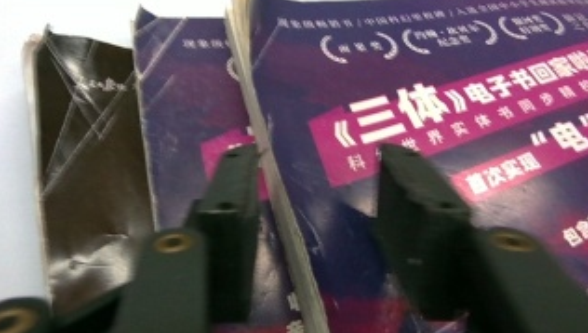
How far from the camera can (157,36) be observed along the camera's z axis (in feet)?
0.47

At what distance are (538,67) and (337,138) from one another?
0.09 meters

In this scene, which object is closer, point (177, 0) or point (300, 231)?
point (300, 231)

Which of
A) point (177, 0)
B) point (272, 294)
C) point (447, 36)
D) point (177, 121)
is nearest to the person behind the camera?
point (272, 294)

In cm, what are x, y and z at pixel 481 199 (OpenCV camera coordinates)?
(5.5, 1.0, 12.1)

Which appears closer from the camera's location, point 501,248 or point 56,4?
point 501,248

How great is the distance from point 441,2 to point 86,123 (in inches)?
5.78

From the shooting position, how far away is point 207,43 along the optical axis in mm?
148

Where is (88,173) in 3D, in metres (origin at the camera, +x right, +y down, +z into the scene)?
(-0.063, 0.002, 0.123)

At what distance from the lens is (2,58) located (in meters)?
0.16

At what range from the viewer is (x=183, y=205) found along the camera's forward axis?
0.371 feet

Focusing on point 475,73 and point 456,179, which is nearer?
point 456,179

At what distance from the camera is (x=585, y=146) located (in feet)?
0.44

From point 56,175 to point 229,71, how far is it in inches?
2.57

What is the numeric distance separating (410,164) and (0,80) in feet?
0.52

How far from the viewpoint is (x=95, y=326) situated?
0.07 metres

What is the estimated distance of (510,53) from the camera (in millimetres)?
155

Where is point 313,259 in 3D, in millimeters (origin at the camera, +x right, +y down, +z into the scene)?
(5, 24, 106)

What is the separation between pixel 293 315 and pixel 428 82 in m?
0.09

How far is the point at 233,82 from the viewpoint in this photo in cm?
14.1

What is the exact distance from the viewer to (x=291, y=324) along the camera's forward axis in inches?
4.13

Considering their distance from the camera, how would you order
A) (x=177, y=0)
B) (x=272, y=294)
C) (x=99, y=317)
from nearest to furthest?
(x=99, y=317) < (x=272, y=294) < (x=177, y=0)

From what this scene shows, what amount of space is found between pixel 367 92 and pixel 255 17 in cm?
4.6
